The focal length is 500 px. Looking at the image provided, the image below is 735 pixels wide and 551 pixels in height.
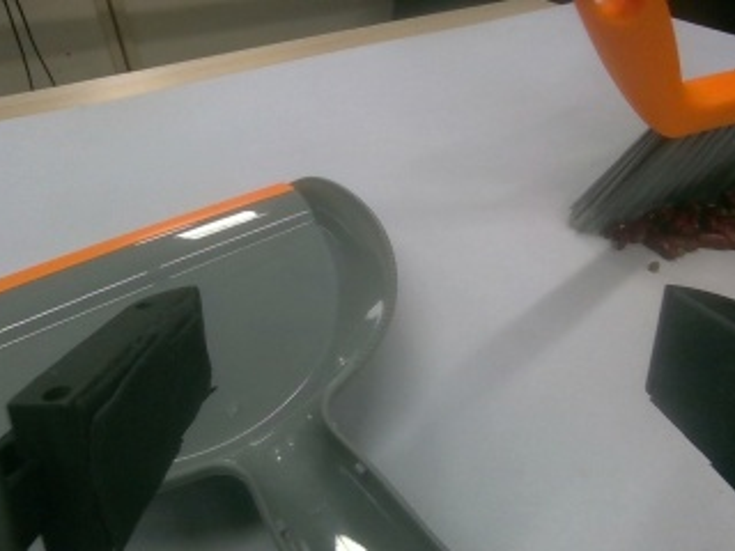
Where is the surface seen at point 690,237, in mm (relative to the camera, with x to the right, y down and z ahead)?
(166, -19, 251)

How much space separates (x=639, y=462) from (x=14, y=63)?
4.736 feet

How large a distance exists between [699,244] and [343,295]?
184mm

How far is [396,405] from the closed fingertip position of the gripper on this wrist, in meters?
0.07

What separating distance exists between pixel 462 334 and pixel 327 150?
0.524 ft

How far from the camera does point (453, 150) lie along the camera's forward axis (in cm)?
31.3

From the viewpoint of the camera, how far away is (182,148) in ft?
1.00

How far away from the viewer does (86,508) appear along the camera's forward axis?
6.1 centimetres

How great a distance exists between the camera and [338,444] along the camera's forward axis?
5.06 inches

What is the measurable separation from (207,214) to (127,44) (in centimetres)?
133.4

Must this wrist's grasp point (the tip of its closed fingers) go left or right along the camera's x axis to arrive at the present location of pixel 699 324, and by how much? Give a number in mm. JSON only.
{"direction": "right", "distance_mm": 40}

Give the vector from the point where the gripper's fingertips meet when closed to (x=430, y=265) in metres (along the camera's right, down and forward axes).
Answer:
(0.018, -0.012, 0.121)

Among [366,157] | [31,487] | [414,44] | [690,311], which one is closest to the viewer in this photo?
[31,487]

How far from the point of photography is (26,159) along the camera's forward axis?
0.29 meters

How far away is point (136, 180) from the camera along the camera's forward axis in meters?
0.28

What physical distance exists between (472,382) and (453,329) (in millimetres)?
26

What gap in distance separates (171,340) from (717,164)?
27.8 cm

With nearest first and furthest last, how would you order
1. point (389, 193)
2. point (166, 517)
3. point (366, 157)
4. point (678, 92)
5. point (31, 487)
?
point (31, 487) → point (166, 517) → point (678, 92) → point (389, 193) → point (366, 157)

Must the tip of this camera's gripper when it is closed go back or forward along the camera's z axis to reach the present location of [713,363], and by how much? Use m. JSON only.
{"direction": "back", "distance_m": 0.039}

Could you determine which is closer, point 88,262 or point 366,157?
point 88,262

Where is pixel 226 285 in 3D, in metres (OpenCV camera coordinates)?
(-0.061, 0.004, 0.216)

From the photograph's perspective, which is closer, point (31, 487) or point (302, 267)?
point (31, 487)

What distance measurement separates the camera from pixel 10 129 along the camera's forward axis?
0.31 metres

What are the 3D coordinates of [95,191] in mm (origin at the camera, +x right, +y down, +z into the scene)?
(-146, -45, 270)

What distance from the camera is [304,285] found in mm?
219

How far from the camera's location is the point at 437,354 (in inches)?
7.67

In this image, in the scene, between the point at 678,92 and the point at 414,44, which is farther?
the point at 414,44
